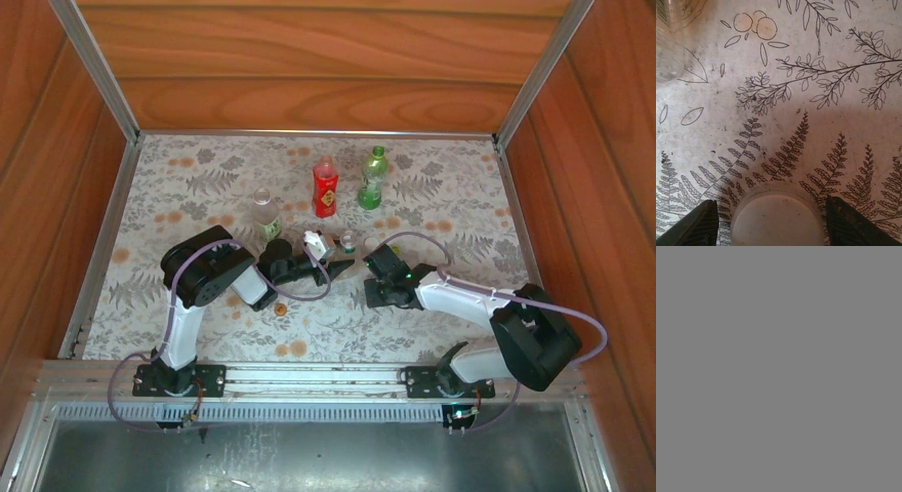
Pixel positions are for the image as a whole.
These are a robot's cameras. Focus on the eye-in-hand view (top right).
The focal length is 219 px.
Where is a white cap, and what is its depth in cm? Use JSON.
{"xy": [777, 235], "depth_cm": 8.7}
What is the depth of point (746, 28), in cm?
9.3
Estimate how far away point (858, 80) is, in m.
0.092
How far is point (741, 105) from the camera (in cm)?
9.6
